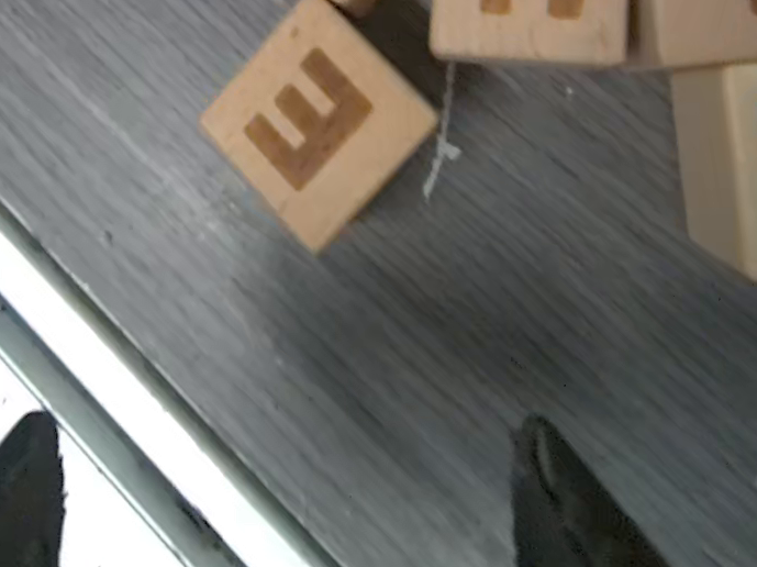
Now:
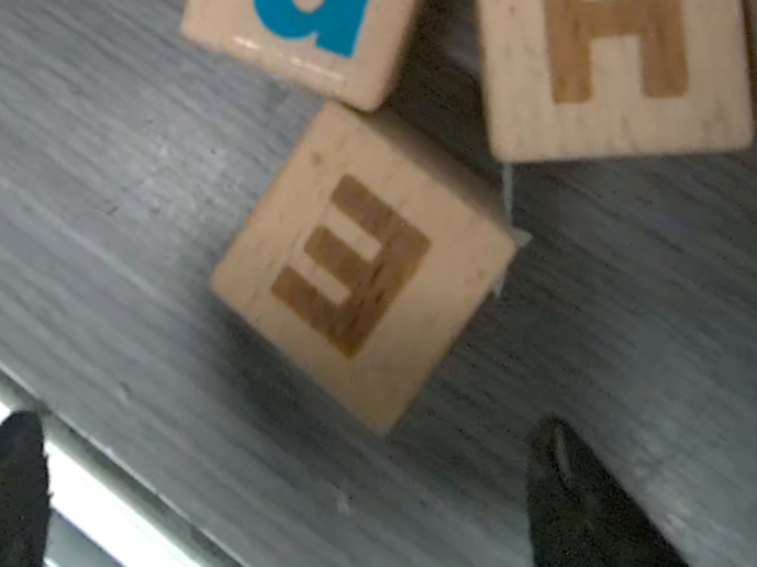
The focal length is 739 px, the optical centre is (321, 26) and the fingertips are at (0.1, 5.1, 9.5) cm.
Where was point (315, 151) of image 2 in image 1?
[295, 26]
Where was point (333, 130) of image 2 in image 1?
[311, 12]
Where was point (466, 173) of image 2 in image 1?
[410, 72]
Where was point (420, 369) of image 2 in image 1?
[351, 202]
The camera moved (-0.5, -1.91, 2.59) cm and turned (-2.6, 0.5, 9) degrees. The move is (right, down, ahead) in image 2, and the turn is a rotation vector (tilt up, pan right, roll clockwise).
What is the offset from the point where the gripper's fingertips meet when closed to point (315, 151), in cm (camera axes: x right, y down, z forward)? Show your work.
Match in image 1: (295, 26)
Lens distortion: small
With the camera's turn undone = (295, 26) rotated by (2.6, -0.5, -9) degrees = (286, -3)
Parallax in y = -3 - 151 = -154 px
Pixels from centre = -3 - 26 = -29 px
Depth = (focal length × move down - pixels from centre × move ahead) / parallax = (739 × (-1.91) - (-29) × 2.59) / (-154) = (-1411.49 - (-75.11)) / (-154) = -1336.38 / (-154) = 8.7 cm
Right of the camera = (x - centre x) × depth / focal length = (315 - 321) × 8.7 / 739 = -0.1 cm
Down from the camera = (y - centre y) × depth / focal length = (151 - 26) × 8.7 / 739 = 1.5 cm
From the fingertips = (right, down, depth) - fingertips = (-0.1, 1.5, 8.7) - (0.1, 5.1, 9.5) = (-0.2, -3.6, -0.8) cm
Would the fingertips close on that exact spot? no
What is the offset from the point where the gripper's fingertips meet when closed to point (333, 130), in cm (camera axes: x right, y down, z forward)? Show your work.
Match in image 1: (311, 12)
Lens distortion: small
With the camera's turn undone = (311, 12) rotated by (2.6, -0.5, -9) degrees = (300, -19)
Parallax in y = -19 - 130 = -149 px
Pixels from centre = -19 - 26 = -45 px
Depth = (focal length × move down - pixels from centre × move ahead) / parallax = (739 × (-1.91) - (-45) × 2.59) / (-149) = (-1411.49 - (-116.55)) / (-149) = -1294.94 / (-149) = 8.7 cm
Right of the camera = (x - centre x) × depth / focal length = (333 - 321) × 8.7 / 739 = 0.1 cm
Down from the camera = (y - centre y) × depth / focal length = (130 - 26) × 8.7 / 739 = 1.2 cm
From the fingertips = (right, down, depth) - fingertips = (0.1, 1.2, 8.7) - (0.1, 5.1, 9.5) = (0.0, -3.9, -0.8) cm
Would the fingertips close on that exact spot? no
